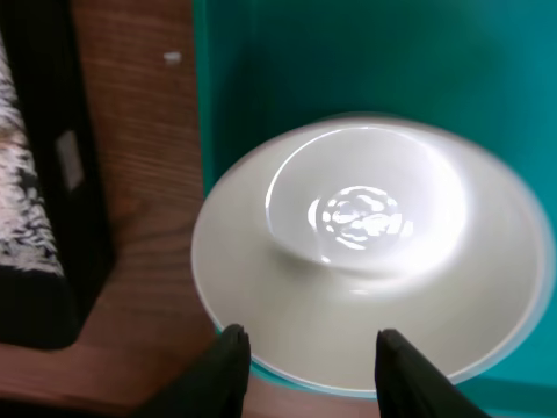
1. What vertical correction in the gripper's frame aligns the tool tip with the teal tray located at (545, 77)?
5.6 centimeters up
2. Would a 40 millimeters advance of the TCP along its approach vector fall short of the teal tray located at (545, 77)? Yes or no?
Yes
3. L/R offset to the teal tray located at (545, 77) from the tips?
8.4 centimeters right
